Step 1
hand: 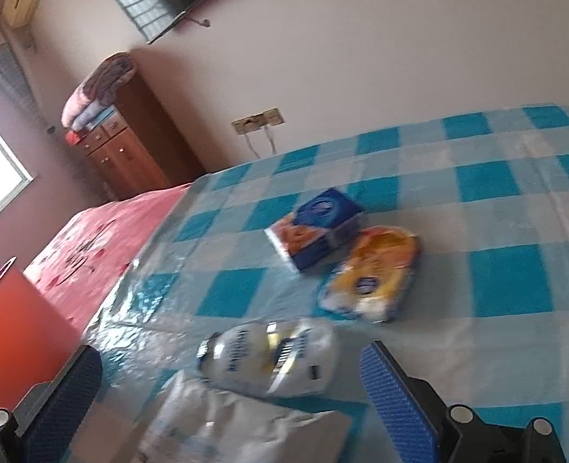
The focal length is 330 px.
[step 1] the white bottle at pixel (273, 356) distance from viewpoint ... 19.6 centimeters.
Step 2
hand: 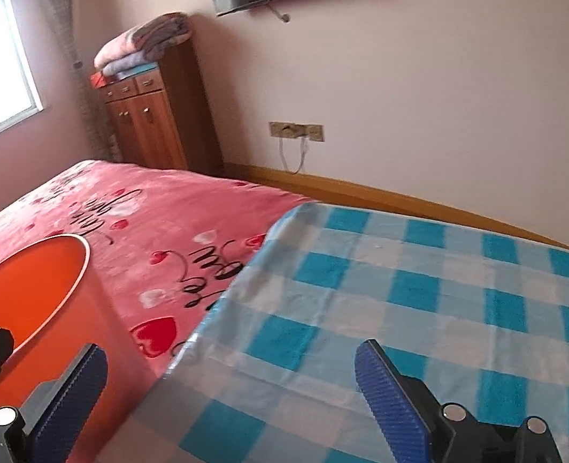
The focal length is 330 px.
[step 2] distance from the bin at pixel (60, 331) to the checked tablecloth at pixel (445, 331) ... 34.4 centimeters.
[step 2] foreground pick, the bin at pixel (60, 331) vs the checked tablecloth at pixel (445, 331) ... The bin.
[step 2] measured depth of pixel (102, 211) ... 88.9 centimeters.
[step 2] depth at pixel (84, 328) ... 22.2 centimeters.
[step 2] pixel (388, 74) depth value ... 127.1 centimeters.
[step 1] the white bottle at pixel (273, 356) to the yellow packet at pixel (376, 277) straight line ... 8.4 centimeters.
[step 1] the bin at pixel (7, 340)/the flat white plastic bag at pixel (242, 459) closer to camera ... The flat white plastic bag.
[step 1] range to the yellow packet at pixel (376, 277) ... 21.3 centimeters.
